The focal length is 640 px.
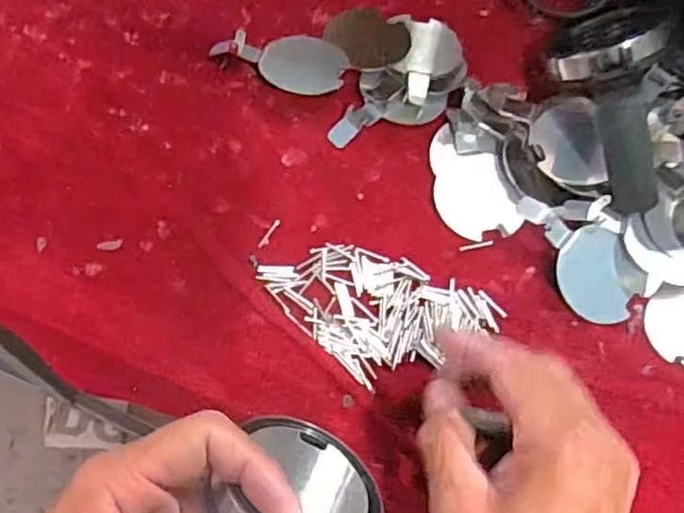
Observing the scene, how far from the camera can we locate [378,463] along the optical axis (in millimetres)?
329

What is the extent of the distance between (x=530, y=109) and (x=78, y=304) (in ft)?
0.972

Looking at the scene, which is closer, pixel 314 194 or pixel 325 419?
pixel 325 419

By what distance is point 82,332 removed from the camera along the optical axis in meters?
0.332

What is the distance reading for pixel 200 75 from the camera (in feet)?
1.335

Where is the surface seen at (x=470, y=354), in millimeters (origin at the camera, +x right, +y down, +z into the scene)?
(56, 45, 293)

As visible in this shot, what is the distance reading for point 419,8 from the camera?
1.512ft

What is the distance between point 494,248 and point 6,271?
28.1 cm

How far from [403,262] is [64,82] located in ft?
0.772

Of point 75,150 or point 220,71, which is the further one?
point 220,71

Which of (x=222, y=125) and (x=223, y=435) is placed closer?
(x=223, y=435)

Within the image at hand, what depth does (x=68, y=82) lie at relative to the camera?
15.22 inches

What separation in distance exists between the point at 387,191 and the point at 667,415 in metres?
0.196

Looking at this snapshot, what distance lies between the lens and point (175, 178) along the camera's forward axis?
1.230 feet

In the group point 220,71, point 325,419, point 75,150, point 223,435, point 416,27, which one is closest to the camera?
point 223,435

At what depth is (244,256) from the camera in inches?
14.20

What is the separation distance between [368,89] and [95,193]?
181 mm

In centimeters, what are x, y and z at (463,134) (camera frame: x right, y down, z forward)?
(7.2, -7.4, 41.9)

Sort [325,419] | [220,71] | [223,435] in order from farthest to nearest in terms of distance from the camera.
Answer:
[220,71] > [325,419] > [223,435]

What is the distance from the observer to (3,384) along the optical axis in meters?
0.964

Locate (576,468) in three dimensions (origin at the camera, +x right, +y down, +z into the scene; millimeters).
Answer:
(85, 79, 244)

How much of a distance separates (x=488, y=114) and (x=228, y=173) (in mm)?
164

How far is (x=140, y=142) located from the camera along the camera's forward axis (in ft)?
1.249
